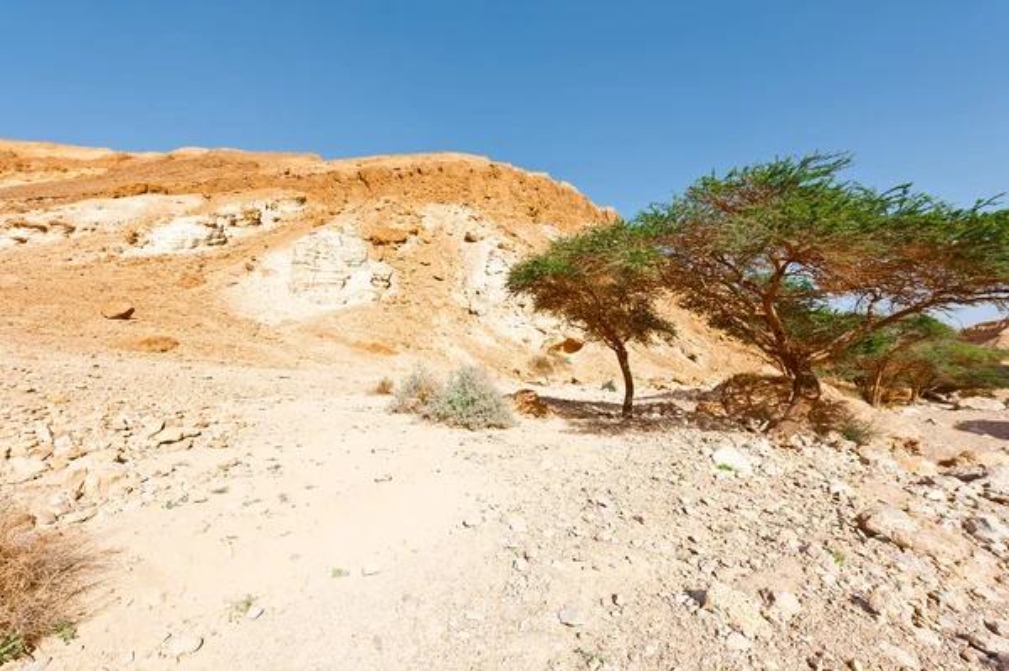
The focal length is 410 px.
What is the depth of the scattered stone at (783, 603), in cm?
262.5
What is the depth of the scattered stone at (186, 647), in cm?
237.9
